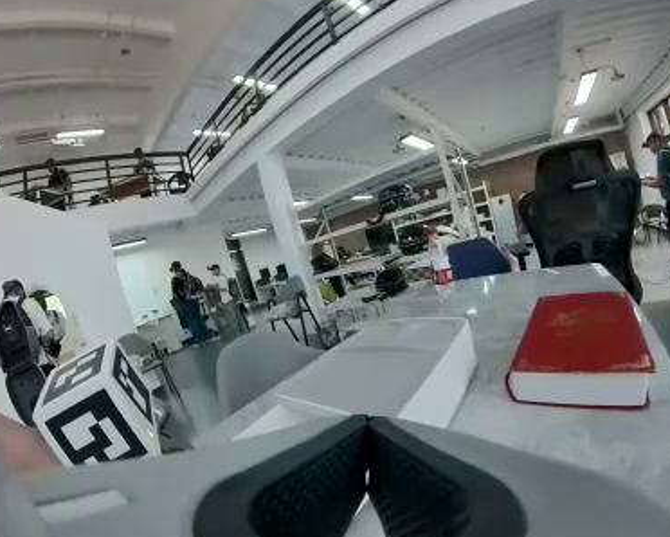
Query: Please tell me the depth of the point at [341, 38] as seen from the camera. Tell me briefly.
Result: Roughly 2.36 m.
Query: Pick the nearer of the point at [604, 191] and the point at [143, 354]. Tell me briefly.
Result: It's the point at [604, 191].
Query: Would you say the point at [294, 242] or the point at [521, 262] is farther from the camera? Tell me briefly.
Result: the point at [294, 242]
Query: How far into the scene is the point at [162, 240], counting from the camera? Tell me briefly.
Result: It's roughly 4.76 m from the lens.
